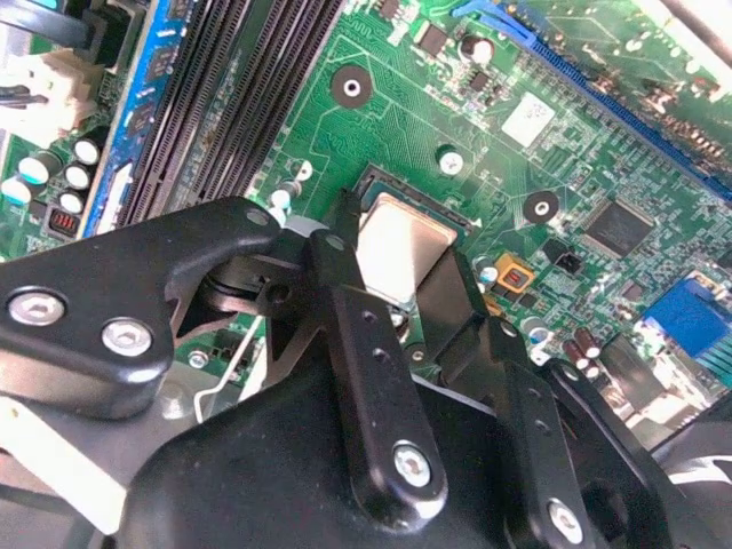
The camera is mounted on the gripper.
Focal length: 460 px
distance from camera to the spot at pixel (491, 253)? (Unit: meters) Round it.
Maybe 0.16 m.

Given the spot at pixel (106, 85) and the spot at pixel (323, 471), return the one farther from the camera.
Farther: the spot at pixel (106, 85)

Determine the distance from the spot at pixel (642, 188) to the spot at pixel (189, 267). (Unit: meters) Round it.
~0.15 m

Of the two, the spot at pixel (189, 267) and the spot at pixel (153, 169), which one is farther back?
The spot at pixel (153, 169) is further away.

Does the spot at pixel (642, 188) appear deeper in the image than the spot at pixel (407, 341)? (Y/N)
N.

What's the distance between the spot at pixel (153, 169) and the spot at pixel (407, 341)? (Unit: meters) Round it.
approx 0.11 m

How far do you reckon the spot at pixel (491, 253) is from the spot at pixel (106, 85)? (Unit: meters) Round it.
About 0.13 m, straight-line.

